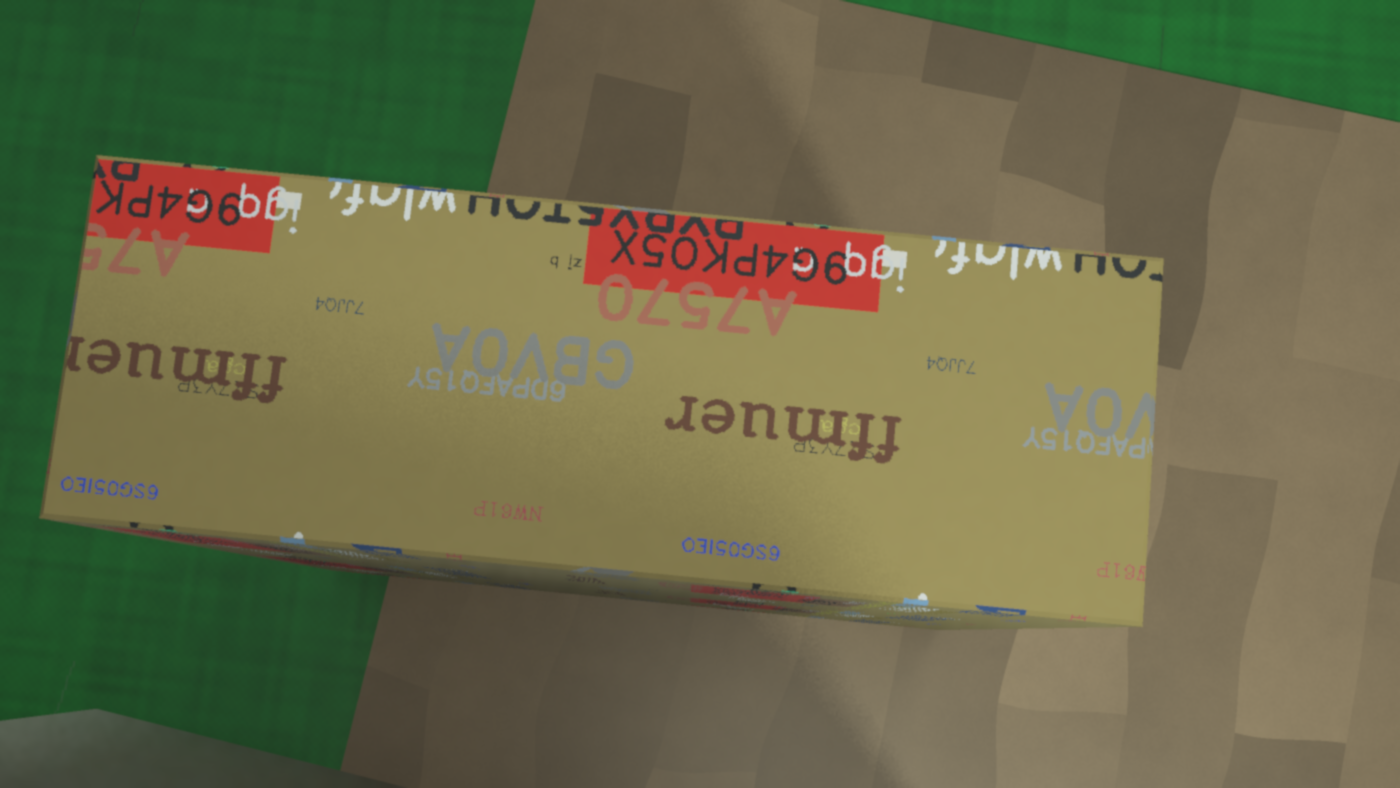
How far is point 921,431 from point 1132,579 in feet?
0.130

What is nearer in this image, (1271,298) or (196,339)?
(196,339)

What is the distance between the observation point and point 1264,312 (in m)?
0.474

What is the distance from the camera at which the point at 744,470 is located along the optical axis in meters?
0.254

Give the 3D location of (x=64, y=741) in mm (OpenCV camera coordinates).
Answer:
(-150, 82, 385)

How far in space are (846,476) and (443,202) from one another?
77mm

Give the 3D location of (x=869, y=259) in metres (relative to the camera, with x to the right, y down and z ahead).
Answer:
(0.027, -0.021, 0.259)

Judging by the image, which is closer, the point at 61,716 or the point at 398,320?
the point at 398,320

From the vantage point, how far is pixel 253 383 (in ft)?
0.839

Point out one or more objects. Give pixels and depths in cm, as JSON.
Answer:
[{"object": "box", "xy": [610, 399], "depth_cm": 25.6}]

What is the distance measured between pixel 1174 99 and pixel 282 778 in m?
0.315

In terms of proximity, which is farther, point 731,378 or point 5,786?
point 5,786

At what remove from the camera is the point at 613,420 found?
25.5 centimetres

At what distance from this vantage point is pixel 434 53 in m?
0.485

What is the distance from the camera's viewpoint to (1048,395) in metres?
0.256

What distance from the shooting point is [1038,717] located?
457 mm

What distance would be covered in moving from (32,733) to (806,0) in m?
0.292

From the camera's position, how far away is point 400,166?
1.576 ft
